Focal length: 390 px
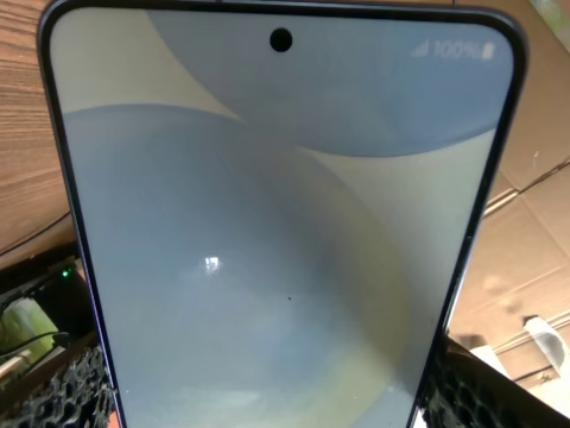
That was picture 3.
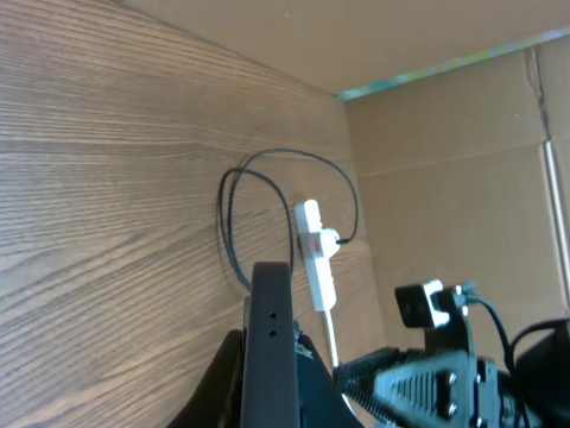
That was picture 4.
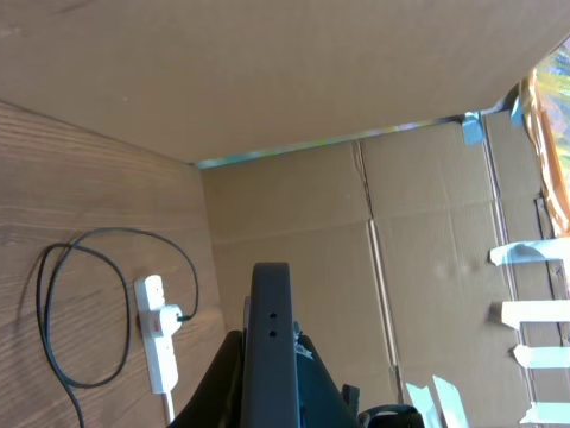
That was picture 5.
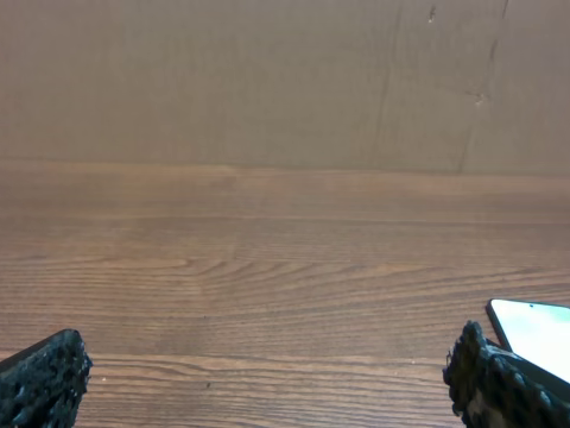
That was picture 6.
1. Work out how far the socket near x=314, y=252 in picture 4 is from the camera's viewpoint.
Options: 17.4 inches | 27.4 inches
27.4 inches
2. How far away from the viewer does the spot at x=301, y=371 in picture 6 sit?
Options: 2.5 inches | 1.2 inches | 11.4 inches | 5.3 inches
11.4 inches
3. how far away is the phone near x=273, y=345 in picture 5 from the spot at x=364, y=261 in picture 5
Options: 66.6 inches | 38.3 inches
38.3 inches
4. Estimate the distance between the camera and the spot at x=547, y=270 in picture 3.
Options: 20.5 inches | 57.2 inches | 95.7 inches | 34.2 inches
34.2 inches
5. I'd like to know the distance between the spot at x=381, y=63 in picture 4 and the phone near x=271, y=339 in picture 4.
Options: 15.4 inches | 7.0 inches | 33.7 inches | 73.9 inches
33.7 inches
